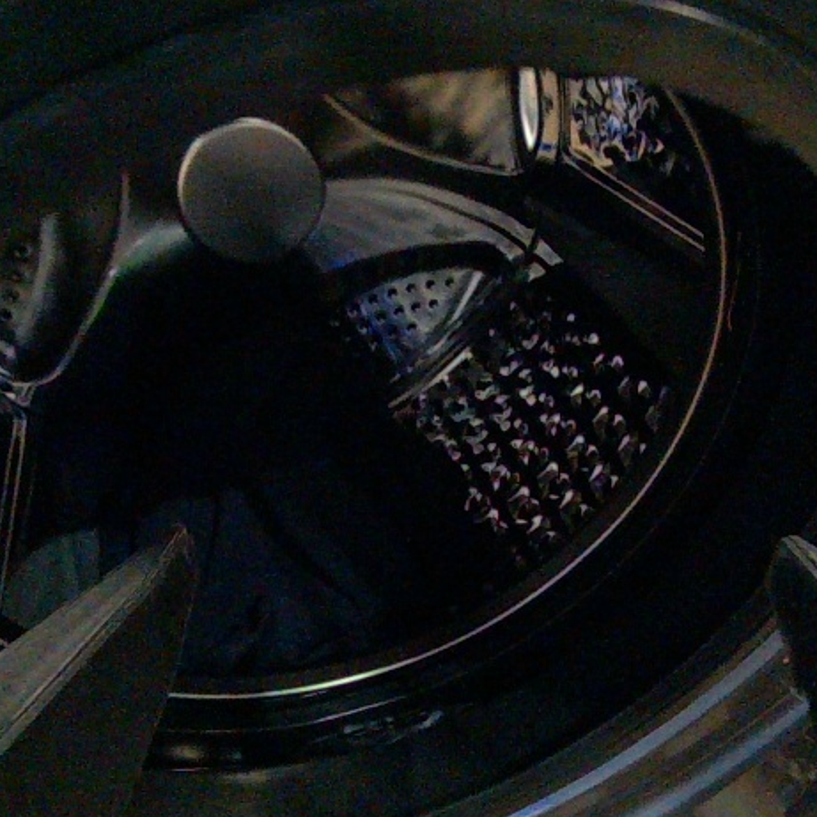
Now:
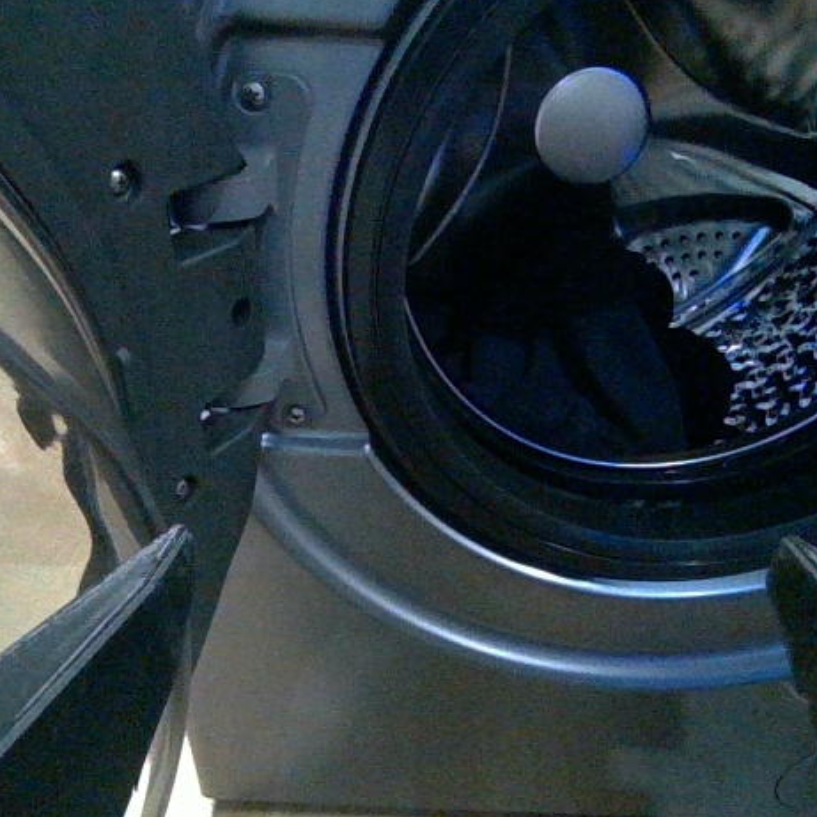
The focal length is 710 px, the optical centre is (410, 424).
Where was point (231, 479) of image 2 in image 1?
out of view
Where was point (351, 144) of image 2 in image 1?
out of view
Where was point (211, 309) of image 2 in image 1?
out of view
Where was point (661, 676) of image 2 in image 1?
out of view
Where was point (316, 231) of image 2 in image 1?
out of view
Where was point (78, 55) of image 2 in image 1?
out of view
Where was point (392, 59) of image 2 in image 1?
out of view
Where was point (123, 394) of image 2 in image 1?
out of view
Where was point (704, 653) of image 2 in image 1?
out of view
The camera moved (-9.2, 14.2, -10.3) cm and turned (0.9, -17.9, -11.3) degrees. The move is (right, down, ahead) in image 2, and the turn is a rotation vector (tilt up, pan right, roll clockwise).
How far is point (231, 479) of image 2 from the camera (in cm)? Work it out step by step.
In image 1: out of view, so can't triangulate
Depth ~ 32.6 cm
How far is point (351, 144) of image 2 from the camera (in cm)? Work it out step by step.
In image 1: out of view, so can't triangulate
Depth ~ 28.8 cm
